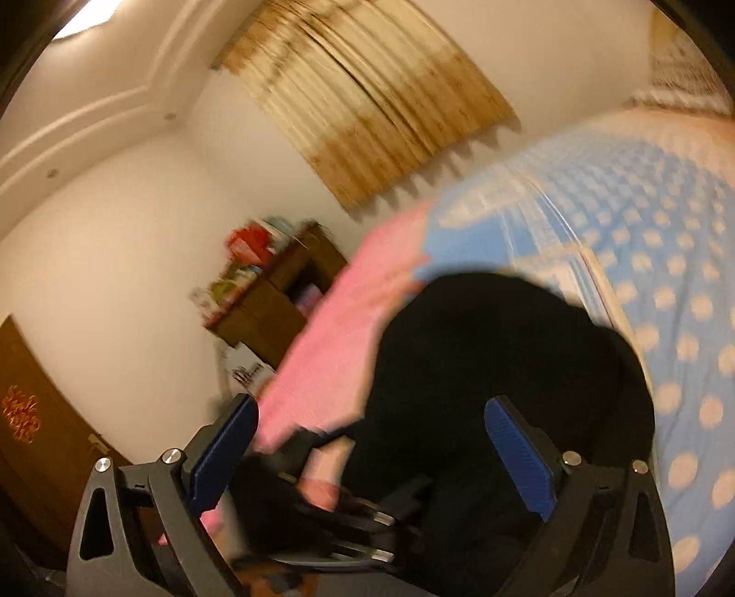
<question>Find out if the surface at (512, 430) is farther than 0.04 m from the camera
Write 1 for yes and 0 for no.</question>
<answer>1</answer>
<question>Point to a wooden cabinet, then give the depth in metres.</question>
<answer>(276, 294), 1.83 m</answer>
